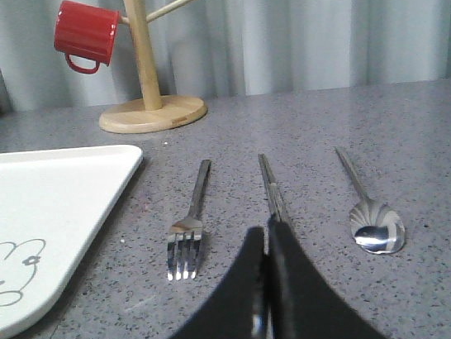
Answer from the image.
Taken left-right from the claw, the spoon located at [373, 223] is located 7.9 centimeters right.
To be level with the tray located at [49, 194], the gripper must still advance 24.2 centimeters.
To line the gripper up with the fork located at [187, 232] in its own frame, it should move 5.7 centimeters left and 9.1 centimeters down.
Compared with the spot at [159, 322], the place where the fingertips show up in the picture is higher.
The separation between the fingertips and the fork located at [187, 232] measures 18.7 centimeters.
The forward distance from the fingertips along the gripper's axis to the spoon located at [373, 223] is 16.4 centimeters.
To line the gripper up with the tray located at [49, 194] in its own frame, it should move 20.3 centimeters left and 10.8 centimeters down.
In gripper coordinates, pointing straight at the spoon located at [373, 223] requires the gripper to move down.
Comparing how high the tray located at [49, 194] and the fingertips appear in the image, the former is higher.
